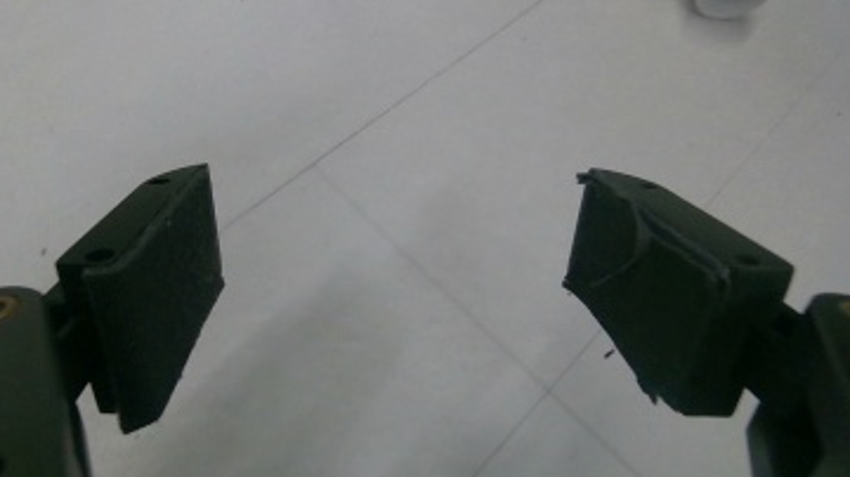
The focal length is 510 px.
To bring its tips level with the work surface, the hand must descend 3.5 cm.
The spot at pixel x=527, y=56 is 0.0 cm above the work surface.
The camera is 12.9 cm above the work surface.
